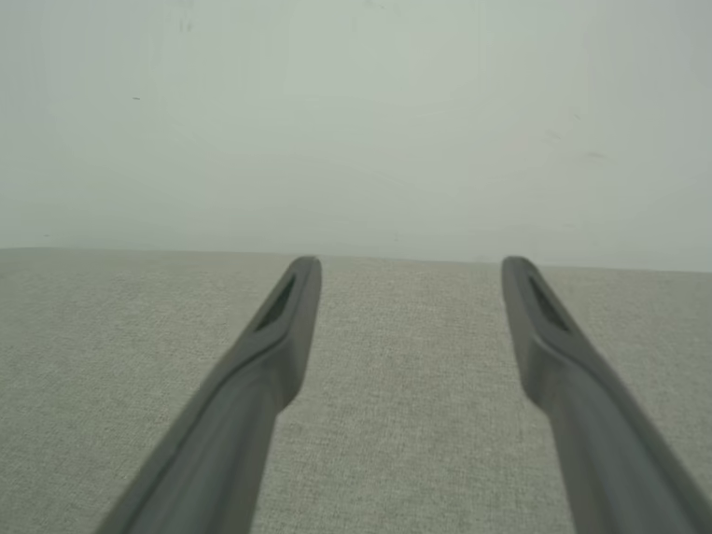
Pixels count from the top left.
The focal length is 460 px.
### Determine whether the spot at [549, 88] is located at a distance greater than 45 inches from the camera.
no

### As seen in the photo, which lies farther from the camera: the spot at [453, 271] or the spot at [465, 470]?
the spot at [453, 271]

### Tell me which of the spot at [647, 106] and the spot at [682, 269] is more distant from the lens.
the spot at [682, 269]

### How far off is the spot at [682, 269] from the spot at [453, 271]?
15.2 inches

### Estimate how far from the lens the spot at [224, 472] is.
2.6 inches

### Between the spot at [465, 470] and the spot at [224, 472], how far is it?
8.3 inches

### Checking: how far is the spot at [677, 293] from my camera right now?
15.0 inches

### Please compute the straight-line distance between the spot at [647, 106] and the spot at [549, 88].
4.8 inches

